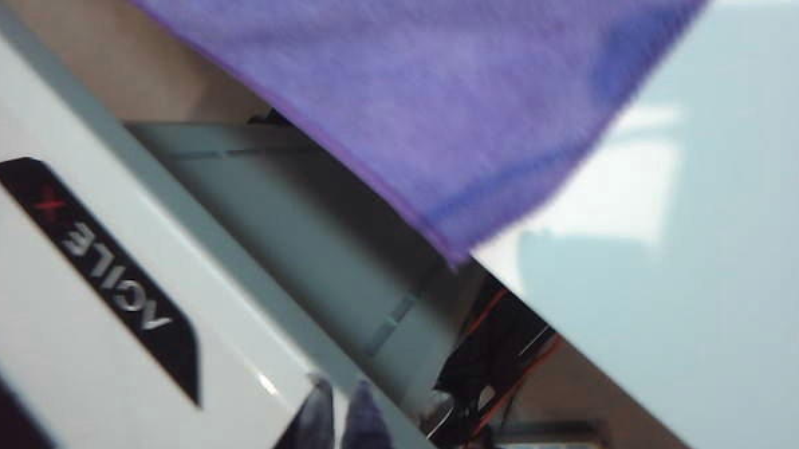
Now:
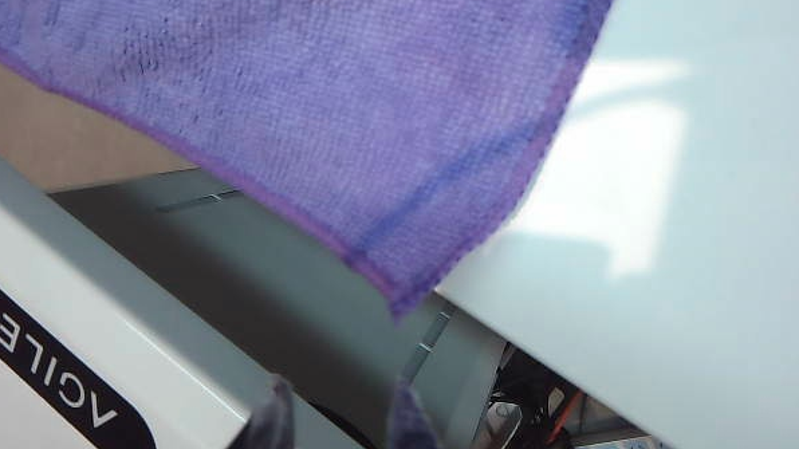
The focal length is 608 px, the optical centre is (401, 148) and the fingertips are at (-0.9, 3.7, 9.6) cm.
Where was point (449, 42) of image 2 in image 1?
[526, 74]
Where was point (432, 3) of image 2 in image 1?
[520, 44]
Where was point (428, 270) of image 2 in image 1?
[474, 236]
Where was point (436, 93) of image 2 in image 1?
[506, 108]
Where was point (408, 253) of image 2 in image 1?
[459, 221]
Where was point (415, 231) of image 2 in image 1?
[468, 206]
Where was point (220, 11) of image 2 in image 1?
[348, 12]
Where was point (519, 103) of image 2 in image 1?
[568, 128]
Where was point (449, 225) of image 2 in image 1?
[496, 207]
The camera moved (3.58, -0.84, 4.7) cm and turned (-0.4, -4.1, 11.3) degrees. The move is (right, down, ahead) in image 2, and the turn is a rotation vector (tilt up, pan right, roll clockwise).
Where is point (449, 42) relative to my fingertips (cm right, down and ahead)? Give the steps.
Match in image 1: (526, 74)
Lens distortion: small
With the camera's turn undone = (526, 74) rotated by (0.4, 4.1, -11.3) degrees = (554, 41)
Parallax in x = 554 − 449 = 105 px
Pixels from centre = 554 − 401 = 153 px
Depth = (focal length × move right − pixels from centre × move ahead) / parallax = (608 × 3.58 − 153 × 4.7) / 105 = (2176.64 − 719.1) / 105 = 1457.54 / 105 = 13.9 cm
Right of the camera = (x − centre x) × depth / focal length = (449 − 401) × 13.9 / 608 = 1.1 cm
Down from the camera = (y − centre y) × depth / focal length = (42 − 148) × 13.9 / 608 = -2.4 cm
Offset = (right, down, depth) − fingertips = (1.1, -2.4, 13.9) − (-0.9, 3.7, 9.6) = (2.0, -6.1, 4.3) cm
Between the fingers? no
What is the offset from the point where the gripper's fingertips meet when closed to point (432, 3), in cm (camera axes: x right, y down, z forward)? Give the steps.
Match in image 1: (520, 44)
Lens distortion: small
With the camera's turn undone = (520, 44) rotated by (0.4, 4.1, -11.3) degrees = (542, 12)
Parallax in x = 542 − 432 = 110 px
Pixels from centre = 542 − 401 = 141 px
Depth = (focal length × move right − pixels from centre × move ahead) / parallax = (608 × 3.58 − 141 × 4.7) / 110 = (2176.64 − 662.7) / 110 = 1513.94 / 110 = 13.8 cm
Right of the camera = (x − centre x) × depth / focal length = (432 − 401) × 13.8 / 608 = 0.7 cm
Down from the camera = (y − centre y) × depth / focal length = (3 − 148) × 13.8 / 608 = -3.3 cm
Offset = (right, down, depth) − fingertips = (0.7, -3.3, 13.8) − (-0.9, 3.7, 9.6) = (1.6, -7.0, 4.2) cm
Between the fingers? no
